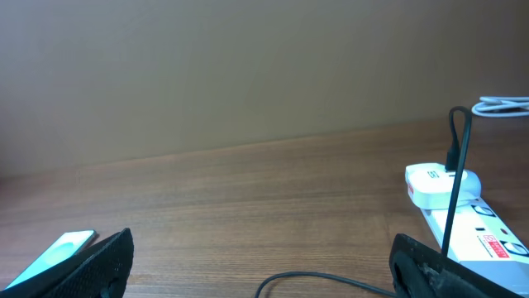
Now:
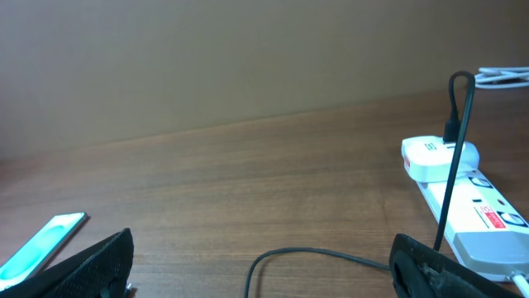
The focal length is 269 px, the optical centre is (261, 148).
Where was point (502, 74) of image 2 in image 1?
[502, 103]
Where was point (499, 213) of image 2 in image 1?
[502, 242]
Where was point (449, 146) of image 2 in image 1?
[451, 174]
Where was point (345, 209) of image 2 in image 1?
[350, 233]
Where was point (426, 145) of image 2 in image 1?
[429, 173]
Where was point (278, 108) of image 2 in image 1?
[284, 132]
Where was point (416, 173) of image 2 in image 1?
[419, 200]
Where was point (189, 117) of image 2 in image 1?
[198, 139]
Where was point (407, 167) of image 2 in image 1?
[411, 194]
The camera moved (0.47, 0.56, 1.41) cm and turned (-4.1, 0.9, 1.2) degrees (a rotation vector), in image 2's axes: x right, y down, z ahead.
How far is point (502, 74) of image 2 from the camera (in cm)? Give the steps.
Same point in image 1: (502, 103)
Lens distortion: small
With the camera's turn undone = (502, 103) rotated by (4.1, -0.9, -1.2) degrees = (497, 79)
Parallax in x = 497 − 502 = -5 px, too small to triangulate
Estimated depth ≈ 49.6 cm
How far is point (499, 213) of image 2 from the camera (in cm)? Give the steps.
Same point in image 1: (502, 242)
Lens distortion: small
With the camera's turn undone = (502, 242) rotated by (4.1, -0.9, -1.2) degrees = (491, 215)
Parallax in x = 491 − 499 = -8 px, too small to triangulate
Estimated depth ≈ 24.9 cm
